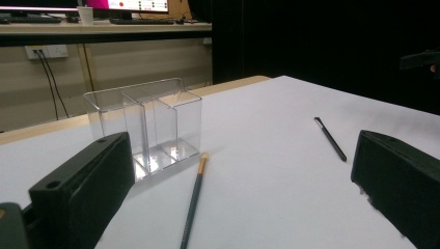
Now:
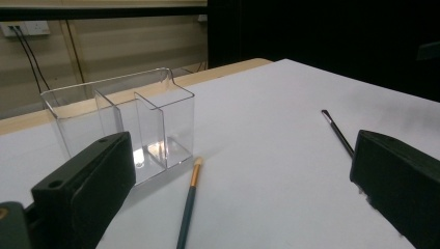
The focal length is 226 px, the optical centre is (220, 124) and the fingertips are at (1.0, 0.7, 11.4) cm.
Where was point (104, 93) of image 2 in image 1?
[130, 95]
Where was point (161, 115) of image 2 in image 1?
[175, 114]
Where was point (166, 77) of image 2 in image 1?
[178, 86]
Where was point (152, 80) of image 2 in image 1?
[166, 88]
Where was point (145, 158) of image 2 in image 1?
[159, 152]
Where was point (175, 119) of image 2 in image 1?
[186, 118]
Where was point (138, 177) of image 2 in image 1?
[146, 172]
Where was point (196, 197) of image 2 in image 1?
[203, 184]
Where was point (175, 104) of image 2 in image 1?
[187, 105]
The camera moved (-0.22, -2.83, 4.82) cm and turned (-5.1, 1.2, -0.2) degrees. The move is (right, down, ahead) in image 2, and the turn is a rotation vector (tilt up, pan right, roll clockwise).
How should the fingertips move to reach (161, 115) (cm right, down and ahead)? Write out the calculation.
Match in image 1: (175, 114)
Lens distortion: small
Without the rotation = (175, 114) rotated by (5.1, -1.2, 0.2) degrees = (170, 93)
Parallax in y = 93 − 115 = -22 px
Pixels from centre = 93 − 124 = -31 px
Depth = (focal length × move down − pixels from centre × move ahead) / parallax = (226 × (-2.83) − (-31) × 4.82) / (-22) = (-639.58 − (-149.42)) / (-22) = -490.16 / (-22) = 22.3 cm
Right of the camera = (x − centre x) × depth / focal length = (161 − 220) × 22.3 / 226 = -5.8 cm
Down from the camera = (y − centre y) × depth / focal length = (115 − 124) × 22.3 / 226 = -0.9 cm
From the fingertips = (right, down, depth) − fingertips = (-5.8, -0.9, 22.3) − (1.0, 0.7, 11.4) = (-6.8, -1.6, 10.9) cm
Between the fingers? no
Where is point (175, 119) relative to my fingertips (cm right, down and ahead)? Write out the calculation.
Match in image 1: (186, 118)
Lens distortion: small
Without the rotation = (186, 118) rotated by (5.1, -1.2, 0.2) degrees = (181, 98)
Parallax in y = 98 − 119 = -21 px
Pixels from centre = 98 − 124 = -26 px
Depth = (focal length × move down − pixels from centre × move ahead) / parallax = (226 × (-2.83) − (-26) × 4.82) / (-21) = (-639.58 − (-125.32)) / (-21) = -514.26 / (-21) = 24.5 cm
Right of the camera = (x − centre x) × depth / focal length = (175 − 220) × 24.5 / 226 = -4.9 cm
Down from the camera = (y − centre y) × depth / focal length = (119 − 124) × 24.5 / 226 = -0.5 cm
From the fingertips = (right, down, depth) − fingertips = (-4.9, -0.5, 24.5) − (1.0, 0.7, 11.4) = (-5.9, -1.2, 13.1) cm
Between the fingers? no
